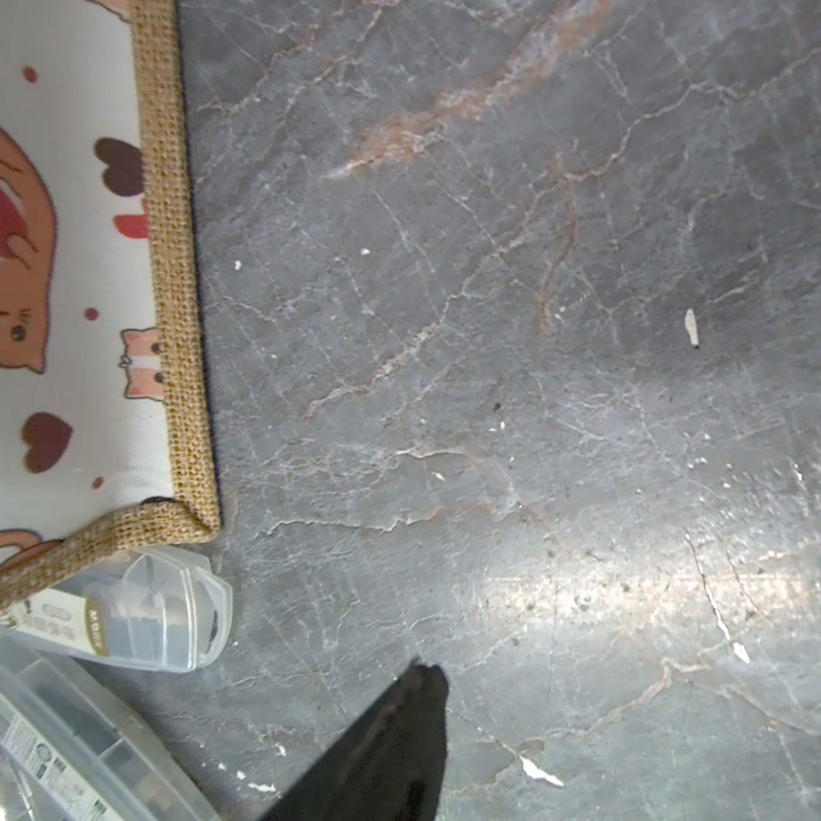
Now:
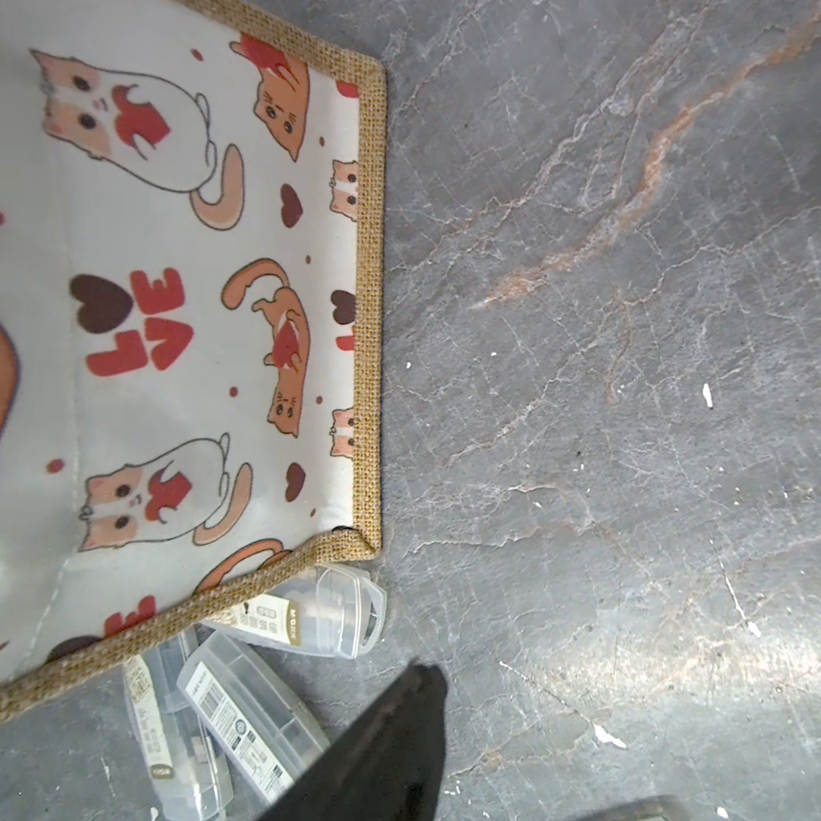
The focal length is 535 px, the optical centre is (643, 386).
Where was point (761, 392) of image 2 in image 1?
[773, 325]
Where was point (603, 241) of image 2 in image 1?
[532, 70]
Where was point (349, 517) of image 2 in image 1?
[168, 484]
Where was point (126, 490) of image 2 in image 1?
out of view
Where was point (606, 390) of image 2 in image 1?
[537, 313]
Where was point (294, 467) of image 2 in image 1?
[43, 419]
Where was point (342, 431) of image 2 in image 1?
[142, 362]
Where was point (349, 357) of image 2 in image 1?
[142, 249]
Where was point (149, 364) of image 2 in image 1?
out of view
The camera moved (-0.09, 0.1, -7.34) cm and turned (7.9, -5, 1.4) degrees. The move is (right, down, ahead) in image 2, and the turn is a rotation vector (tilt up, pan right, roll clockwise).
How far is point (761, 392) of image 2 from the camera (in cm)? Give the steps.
Match in image 1: (773, 325)
Lens distortion: small
Without the rotation = (773, 325) rotated by (-7.9, 5, -1.4) degrees = (822, 395)
Parallax in x = 822 - 761 = 61 px
Pixels from centre = 822 - 643 = 179 px
Depth = (focal length · move right - pixels from centre · move ahead) / parallax = (535 · (-0.09) - 179 · (-7.34)) / 61 = (-48.15 - (-1313.86)) / 61 = 1265.71 / 61 = 20.7 cm
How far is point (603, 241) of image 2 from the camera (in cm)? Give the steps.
Match in image 1: (532, 70)
Lens distortion: small, but non-square pixels can throw off triangulation
Estimated depth ≈ 22.0 cm
